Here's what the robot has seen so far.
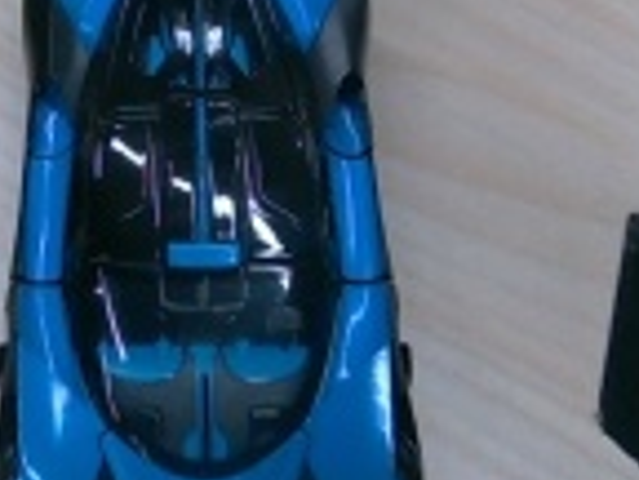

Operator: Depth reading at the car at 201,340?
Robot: 6.0 inches.
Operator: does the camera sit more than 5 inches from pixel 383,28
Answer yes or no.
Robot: Yes.
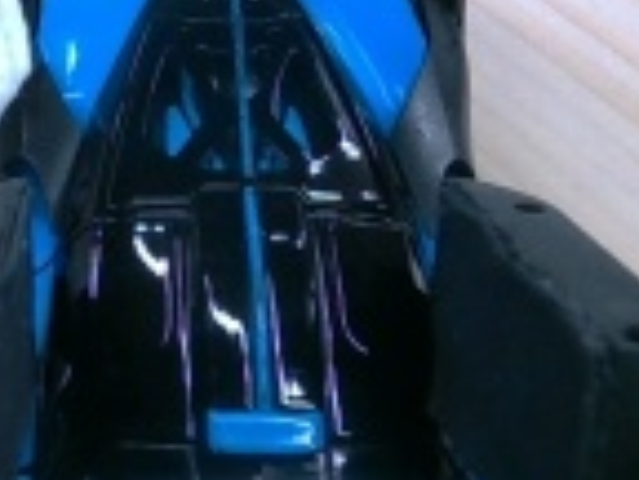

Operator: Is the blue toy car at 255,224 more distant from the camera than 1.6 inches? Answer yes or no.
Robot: Yes.
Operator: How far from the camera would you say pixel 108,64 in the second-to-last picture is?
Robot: 6.5 inches.
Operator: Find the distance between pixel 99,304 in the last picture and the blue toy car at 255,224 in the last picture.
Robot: 0.7 inches.
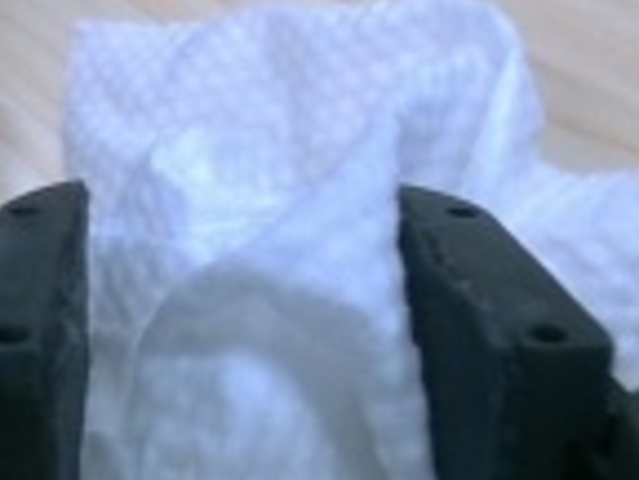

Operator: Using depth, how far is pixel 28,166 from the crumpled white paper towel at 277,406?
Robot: 3.3 inches.
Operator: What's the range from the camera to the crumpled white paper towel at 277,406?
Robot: 3.5 inches.
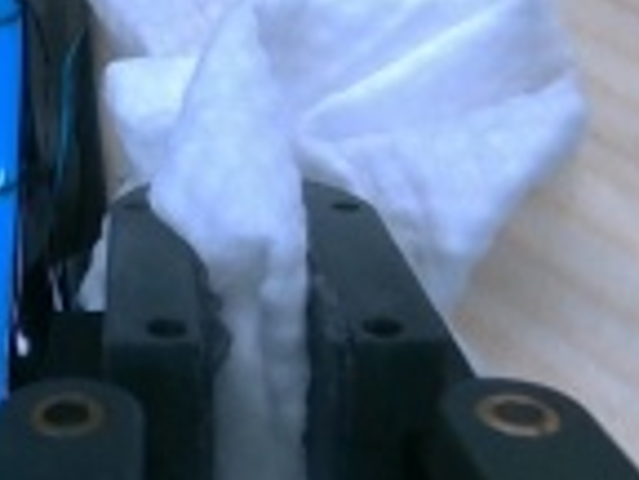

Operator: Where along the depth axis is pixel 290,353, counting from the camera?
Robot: 3.1 inches.
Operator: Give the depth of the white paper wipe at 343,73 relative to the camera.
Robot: 3.9 inches.
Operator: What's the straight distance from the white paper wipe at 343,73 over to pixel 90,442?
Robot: 2.0 inches.
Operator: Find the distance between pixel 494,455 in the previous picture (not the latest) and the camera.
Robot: 2.9 inches.
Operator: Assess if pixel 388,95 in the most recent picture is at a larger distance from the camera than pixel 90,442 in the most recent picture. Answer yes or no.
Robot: Yes.
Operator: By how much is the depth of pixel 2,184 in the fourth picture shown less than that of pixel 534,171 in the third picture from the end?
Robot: 2.6 inches.
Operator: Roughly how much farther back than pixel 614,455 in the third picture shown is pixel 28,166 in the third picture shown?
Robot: 3.2 inches.
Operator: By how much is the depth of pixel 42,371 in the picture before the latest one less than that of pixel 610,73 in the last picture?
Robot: 2.2 inches.
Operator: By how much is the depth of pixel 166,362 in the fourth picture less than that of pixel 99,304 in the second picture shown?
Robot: 0.8 inches.
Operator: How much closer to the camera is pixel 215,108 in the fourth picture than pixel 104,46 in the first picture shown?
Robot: 3.1 inches.
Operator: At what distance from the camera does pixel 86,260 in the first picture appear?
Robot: 6.1 inches.
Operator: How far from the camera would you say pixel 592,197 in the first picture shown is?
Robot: 8.0 inches.
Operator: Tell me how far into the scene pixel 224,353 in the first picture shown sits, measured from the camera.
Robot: 6.0 inches.
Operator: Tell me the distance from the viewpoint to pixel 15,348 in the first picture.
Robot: 5.9 inches.
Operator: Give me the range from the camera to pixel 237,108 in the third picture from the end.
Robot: 4.0 inches.
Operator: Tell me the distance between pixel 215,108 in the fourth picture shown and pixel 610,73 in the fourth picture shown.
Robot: 2.2 inches.
